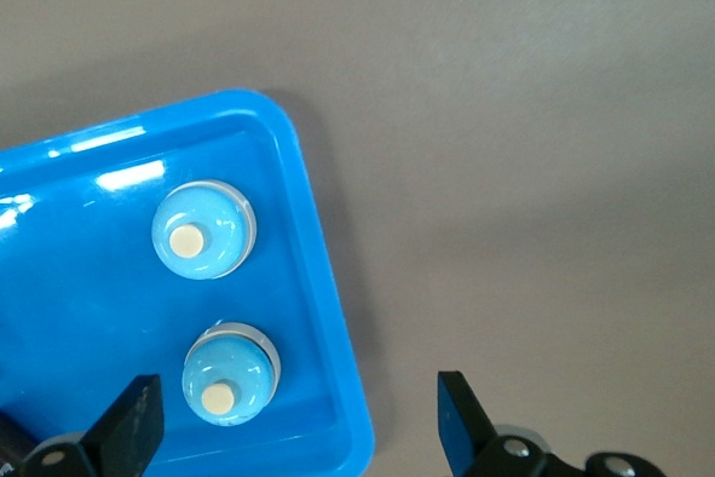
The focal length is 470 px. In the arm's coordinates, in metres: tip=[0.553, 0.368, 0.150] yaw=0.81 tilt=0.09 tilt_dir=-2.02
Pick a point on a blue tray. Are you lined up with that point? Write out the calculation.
Blue tray: pixel (63, 305)
Going straight down, the gripper lands at: (327, 280)
Error right in the image ≈ -0.188 m
Error up in the image ≈ -0.029 m
Image right, in the arm's axes = (cos(yaw), sin(yaw)) = (cos(0.81), sin(0.81)) = (0.689, 0.724)
Image up, in the arm's axes = (-sin(yaw), cos(yaw)) = (-0.724, 0.689)
Move = error right · image right + error up · image up = -0.188 · (0.689, 0.724) + (-0.029) · (-0.724, 0.689) = (-0.109, -0.156) m
Goal = tip + move = (0.553, 0.368) + (-0.109, -0.156) = (0.444, 0.212) m
Distance to move = √((-0.109)² + (-0.156)²) = 0.190 m
Lined up (within 0.02 m)? 0.190 ≥ 0.02, so no
